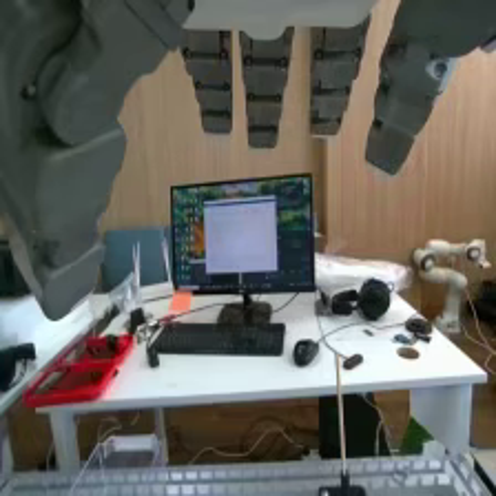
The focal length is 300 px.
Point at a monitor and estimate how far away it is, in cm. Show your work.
Pixel: (246, 235)
Edges: (174, 237), (314, 233)
Size in the image = sqrt((314 - 174)**2 + (237 - 233)**2) = 140 px
Real size ~ 53.9 cm
Distance = focal length * real size / size in the image = 300 * 53.9 / 140 = 115.5 cm
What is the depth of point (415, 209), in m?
2.64
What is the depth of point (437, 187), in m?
2.68
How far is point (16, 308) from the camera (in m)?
1.05
